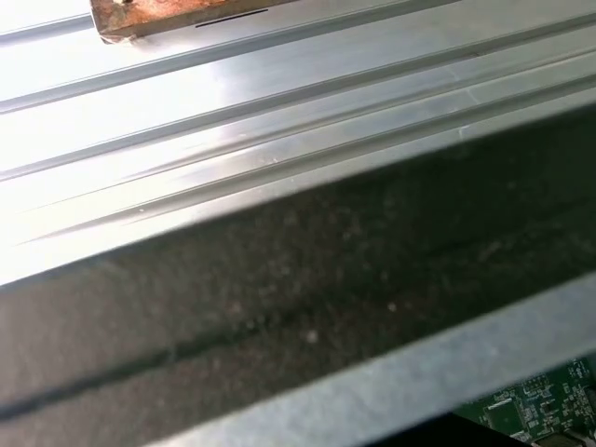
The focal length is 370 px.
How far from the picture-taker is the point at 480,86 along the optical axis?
0.223 metres

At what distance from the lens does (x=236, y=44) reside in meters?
0.215

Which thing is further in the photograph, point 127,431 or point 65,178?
point 65,178

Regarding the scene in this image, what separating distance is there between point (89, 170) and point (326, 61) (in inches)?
5.81

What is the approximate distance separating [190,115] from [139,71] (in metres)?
0.039

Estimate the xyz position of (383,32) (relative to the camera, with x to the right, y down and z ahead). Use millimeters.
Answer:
(52, -120, 223)

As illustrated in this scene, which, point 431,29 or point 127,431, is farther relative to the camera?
point 431,29

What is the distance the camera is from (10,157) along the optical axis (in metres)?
0.194

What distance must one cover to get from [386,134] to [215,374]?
206 mm

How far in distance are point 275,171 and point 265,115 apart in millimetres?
34

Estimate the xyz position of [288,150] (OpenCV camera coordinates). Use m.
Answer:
(-0.006, -0.044, 0.208)

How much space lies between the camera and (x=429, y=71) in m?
0.223

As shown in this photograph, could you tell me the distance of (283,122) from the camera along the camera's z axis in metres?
0.212

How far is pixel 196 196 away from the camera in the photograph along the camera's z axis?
0.199 meters

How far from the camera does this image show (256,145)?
8.20 inches

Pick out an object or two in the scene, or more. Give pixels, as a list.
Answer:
- dark case wall [298, 307]

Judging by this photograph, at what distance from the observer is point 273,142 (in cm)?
20.9

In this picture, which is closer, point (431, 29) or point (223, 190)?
point (223, 190)
